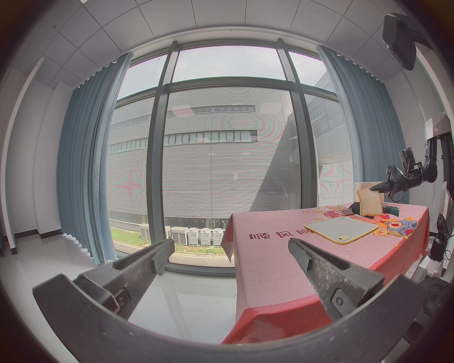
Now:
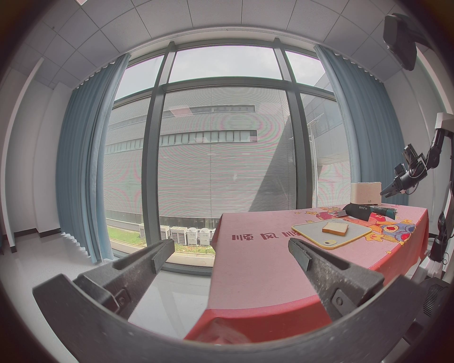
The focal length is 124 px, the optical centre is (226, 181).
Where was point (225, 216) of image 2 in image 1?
[236, 216]
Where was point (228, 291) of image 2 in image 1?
[264, 293]
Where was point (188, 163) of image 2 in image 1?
[190, 162]
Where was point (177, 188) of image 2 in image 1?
[179, 188]
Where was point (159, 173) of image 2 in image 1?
[160, 173]
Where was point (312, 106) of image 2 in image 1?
[312, 106]
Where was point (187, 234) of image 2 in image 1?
[188, 234]
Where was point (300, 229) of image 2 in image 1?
[312, 227]
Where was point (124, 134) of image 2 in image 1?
[123, 133]
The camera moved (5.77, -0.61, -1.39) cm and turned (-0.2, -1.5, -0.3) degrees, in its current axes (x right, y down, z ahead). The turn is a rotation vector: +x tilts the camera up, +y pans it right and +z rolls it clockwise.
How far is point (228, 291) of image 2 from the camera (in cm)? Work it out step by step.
Match in image 1: (264, 293)
Lens distortion: too large to triangulate
Estimated depth ≈ 15.7 cm
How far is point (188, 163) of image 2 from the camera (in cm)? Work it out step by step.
Match in image 1: (190, 162)
Lens distortion: small
Corrected for the turn = (190, 162) rotated by (0.2, 1.5, 0.3) degrees = (194, 162)
Shift in x = 194 - 188 = 6 px, too small to triangulate
Estimated depth ≈ 107.3 cm
